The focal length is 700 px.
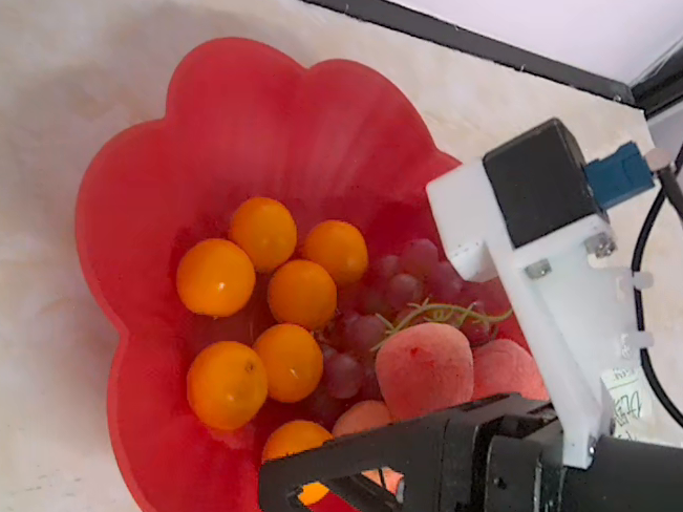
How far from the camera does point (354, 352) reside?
1.070ft

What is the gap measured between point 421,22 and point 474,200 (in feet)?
1.180

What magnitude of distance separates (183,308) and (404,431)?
0.138 m

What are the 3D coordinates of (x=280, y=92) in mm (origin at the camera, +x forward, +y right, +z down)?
(335, -29, -72)

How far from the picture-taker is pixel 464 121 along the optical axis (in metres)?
0.503

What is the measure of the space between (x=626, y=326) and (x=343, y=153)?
199 millimetres

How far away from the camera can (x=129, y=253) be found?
271mm

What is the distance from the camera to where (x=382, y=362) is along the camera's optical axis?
308mm

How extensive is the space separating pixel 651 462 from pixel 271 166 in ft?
0.726

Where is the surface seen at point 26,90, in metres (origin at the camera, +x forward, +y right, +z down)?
(0.302, -0.134, -0.066)

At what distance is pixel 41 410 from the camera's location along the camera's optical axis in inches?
10.29

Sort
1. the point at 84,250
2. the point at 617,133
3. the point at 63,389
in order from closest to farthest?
1. the point at 84,250
2. the point at 63,389
3. the point at 617,133

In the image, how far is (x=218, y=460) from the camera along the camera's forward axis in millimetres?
286

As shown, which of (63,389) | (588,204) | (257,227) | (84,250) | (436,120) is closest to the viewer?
(588,204)

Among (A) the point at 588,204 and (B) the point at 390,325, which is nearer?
(A) the point at 588,204

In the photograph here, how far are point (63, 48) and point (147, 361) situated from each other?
0.147 meters

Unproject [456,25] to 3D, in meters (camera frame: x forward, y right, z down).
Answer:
(0.580, 0.094, -0.175)

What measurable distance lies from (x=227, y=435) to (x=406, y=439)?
0.123 metres

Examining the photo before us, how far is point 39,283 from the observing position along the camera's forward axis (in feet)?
0.911

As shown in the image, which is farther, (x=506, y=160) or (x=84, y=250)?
(x=84, y=250)

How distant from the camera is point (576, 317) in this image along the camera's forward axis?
0.687 feet

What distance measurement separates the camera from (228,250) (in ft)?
0.990

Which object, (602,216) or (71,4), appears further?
(71,4)
